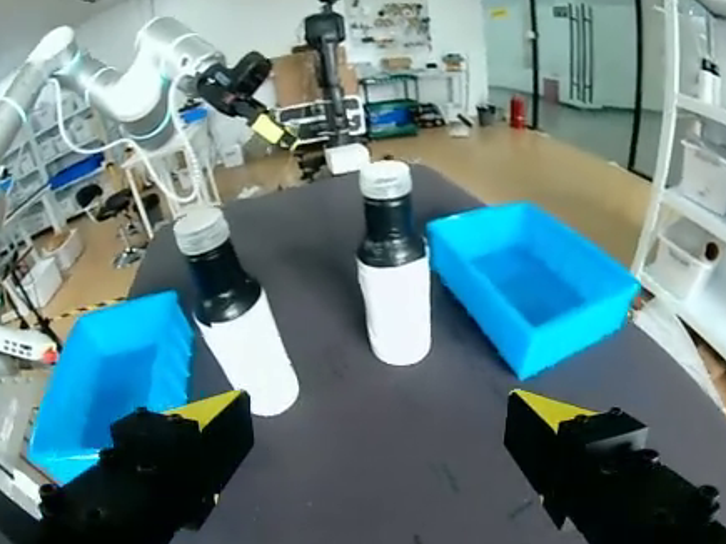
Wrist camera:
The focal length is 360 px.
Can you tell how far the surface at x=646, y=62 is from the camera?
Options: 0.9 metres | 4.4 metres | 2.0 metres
2.0 metres
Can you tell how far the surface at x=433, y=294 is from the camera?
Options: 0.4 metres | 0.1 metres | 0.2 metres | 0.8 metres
0.4 metres
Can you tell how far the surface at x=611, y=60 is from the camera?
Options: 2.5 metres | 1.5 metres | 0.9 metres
2.5 metres
